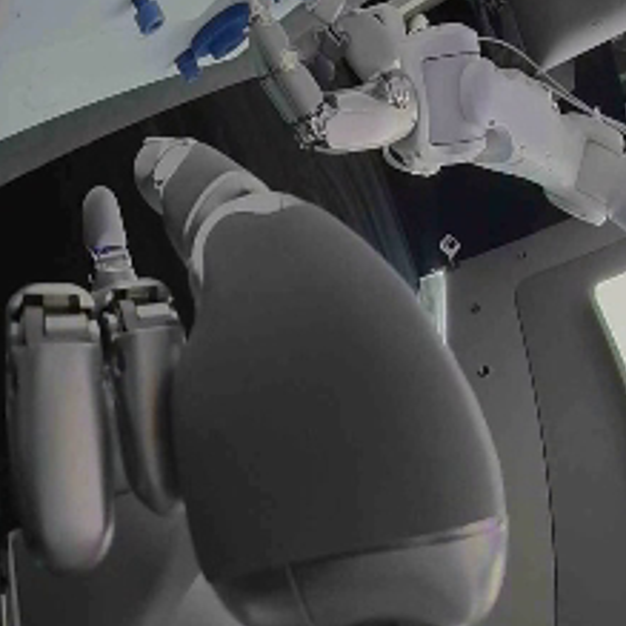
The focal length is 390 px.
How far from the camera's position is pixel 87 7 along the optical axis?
0.360ft

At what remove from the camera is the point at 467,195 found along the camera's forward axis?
3.754m

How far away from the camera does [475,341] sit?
11.006 feet

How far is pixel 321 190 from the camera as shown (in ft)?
5.949

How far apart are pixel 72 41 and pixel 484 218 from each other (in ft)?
13.750

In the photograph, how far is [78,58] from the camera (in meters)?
0.164

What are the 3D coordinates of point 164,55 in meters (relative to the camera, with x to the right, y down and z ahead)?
(-0.112, -0.166, 0.261)

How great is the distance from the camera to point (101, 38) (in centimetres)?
16.4

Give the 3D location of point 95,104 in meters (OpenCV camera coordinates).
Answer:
(-0.182, -0.145, 0.272)

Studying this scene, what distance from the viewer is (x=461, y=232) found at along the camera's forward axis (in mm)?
3964

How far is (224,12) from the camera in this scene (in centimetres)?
25.8

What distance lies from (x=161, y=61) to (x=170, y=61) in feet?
0.056

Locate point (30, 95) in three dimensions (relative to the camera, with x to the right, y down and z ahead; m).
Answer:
(-0.154, -0.097, 0.159)

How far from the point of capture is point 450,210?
3.877 metres
